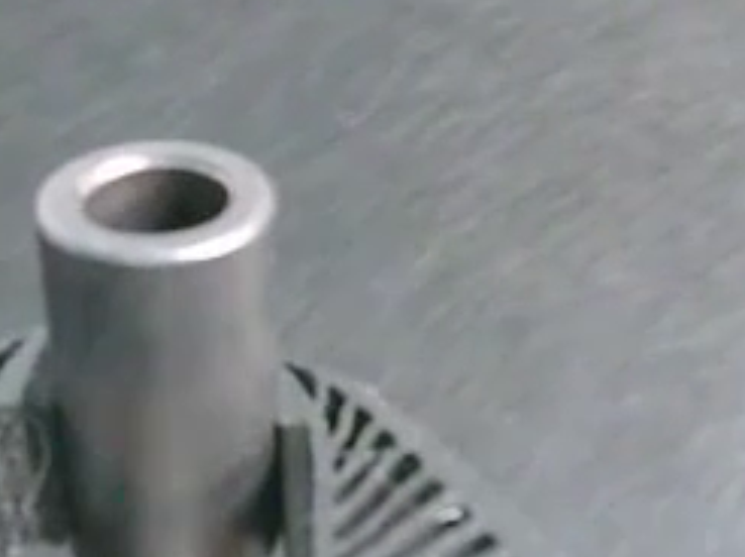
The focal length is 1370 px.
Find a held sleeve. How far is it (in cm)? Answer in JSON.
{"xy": [149, 316], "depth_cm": 10.8}
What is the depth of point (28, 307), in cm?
25.2
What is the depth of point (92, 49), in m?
0.285
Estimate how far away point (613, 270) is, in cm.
26.1
